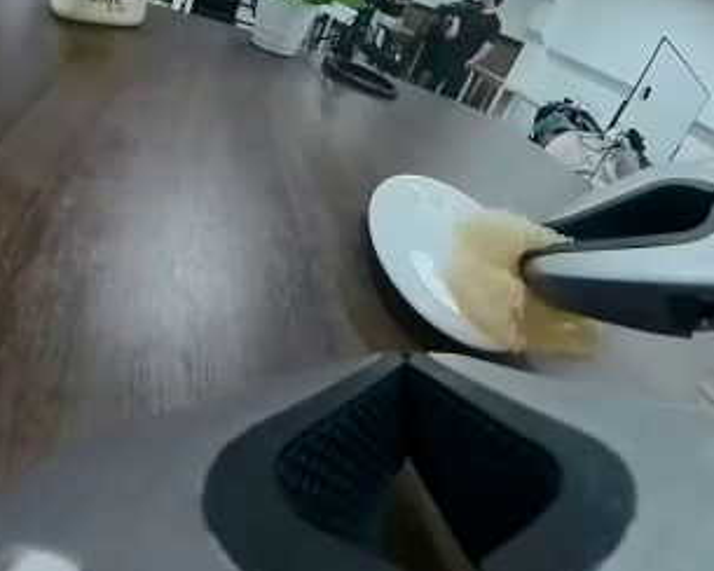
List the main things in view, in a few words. Table, plate, tan scrubber, gripper jaws, plant pot, person
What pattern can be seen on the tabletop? The tabletop has a dark brown wood-grain pattern.
Is the plate located at 413,242 nearer the camera than the scrubber located at 492,277 is? Format: JSON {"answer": false}
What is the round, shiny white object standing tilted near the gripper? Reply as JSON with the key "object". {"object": "plate"}
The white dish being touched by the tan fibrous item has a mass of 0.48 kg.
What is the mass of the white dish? 0.48 kg
